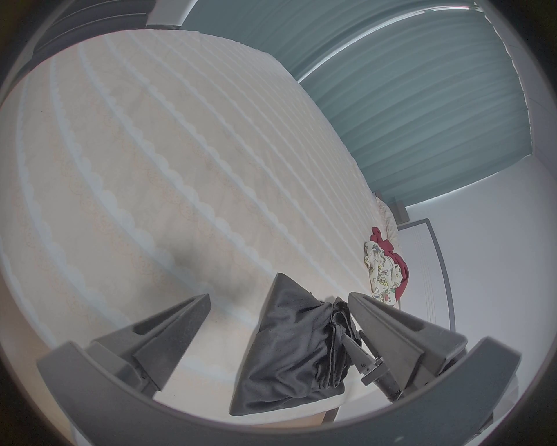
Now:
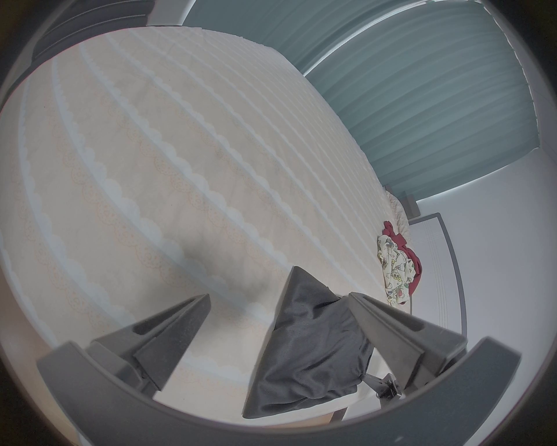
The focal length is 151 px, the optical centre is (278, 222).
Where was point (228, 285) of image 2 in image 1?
[216, 291]
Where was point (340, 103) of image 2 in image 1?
[333, 110]
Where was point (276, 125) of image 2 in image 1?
[266, 135]
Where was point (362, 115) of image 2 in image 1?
[354, 122]
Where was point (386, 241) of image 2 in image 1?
[373, 247]
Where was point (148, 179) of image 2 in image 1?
[142, 190]
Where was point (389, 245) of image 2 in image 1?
[376, 251]
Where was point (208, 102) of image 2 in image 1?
[200, 112]
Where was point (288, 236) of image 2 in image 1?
[274, 244]
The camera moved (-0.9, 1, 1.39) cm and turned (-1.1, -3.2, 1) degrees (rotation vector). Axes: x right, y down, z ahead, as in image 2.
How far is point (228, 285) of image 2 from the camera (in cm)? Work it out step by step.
Match in image 1: (216, 291)
Lens distortion: too large to triangulate
Estimated depth ≈ 15.1 cm
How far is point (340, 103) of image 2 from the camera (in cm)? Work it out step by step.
Match in image 1: (333, 110)
Lens distortion: too large to triangulate
Estimated depth ≈ 106.0 cm
